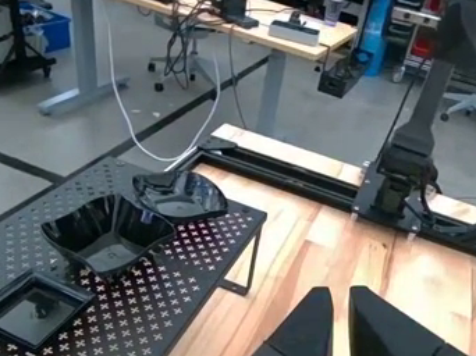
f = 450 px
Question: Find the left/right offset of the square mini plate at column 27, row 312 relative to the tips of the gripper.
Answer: 0.224 m left

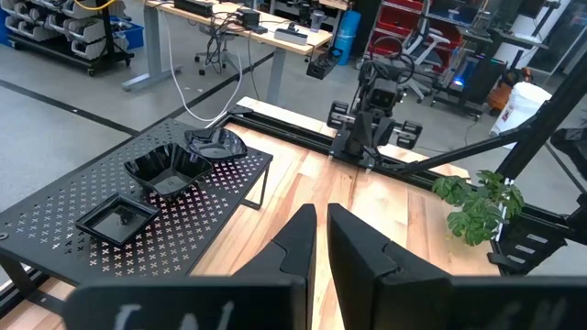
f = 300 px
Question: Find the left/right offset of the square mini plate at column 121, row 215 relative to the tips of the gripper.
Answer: 0.220 m left

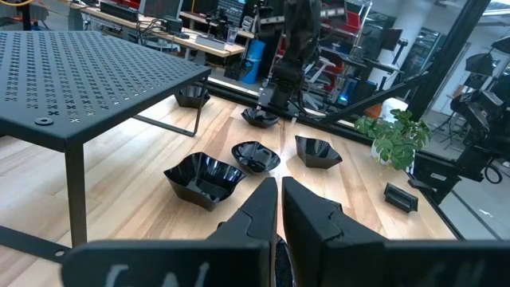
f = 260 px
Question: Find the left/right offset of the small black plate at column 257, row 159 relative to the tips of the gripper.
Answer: 0.010 m left

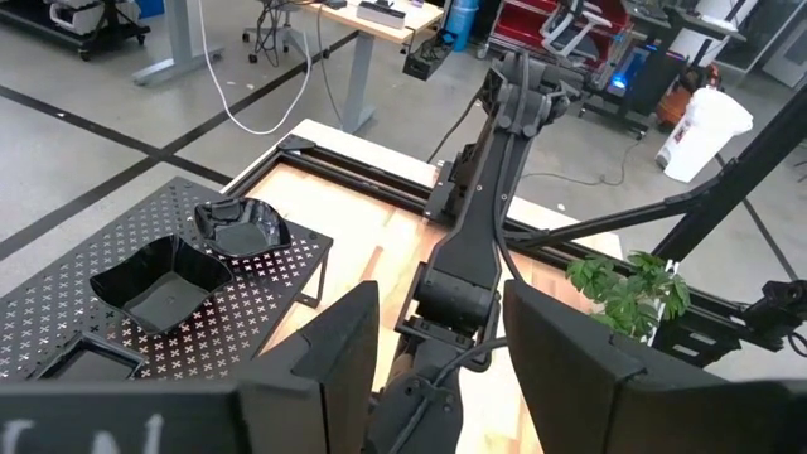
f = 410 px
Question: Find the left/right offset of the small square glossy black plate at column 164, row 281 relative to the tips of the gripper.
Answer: 0.245 m left

